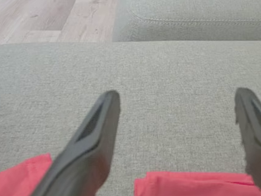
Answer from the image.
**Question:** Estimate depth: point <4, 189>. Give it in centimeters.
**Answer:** 21.1cm.

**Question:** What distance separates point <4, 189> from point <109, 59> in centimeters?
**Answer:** 22.2cm.

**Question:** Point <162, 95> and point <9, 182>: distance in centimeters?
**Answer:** 16.3cm.

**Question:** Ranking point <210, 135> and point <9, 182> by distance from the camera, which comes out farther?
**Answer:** Point <210, 135>.

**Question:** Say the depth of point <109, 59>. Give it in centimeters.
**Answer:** 39.6cm.

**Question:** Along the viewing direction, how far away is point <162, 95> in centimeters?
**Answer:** 31.7cm.

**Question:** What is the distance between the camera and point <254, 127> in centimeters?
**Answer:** 8.1cm.

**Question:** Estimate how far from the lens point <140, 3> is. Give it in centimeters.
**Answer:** 62.5cm.

